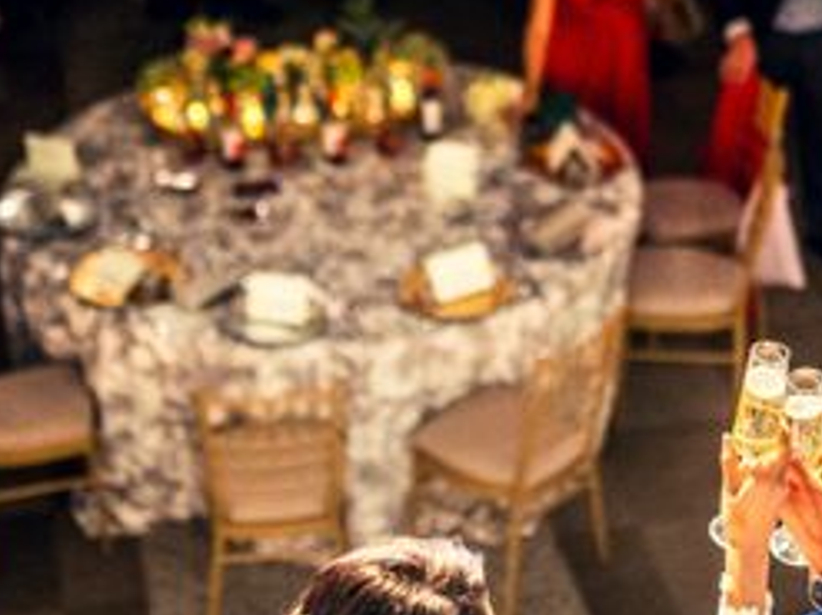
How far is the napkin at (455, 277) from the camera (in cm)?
532.8
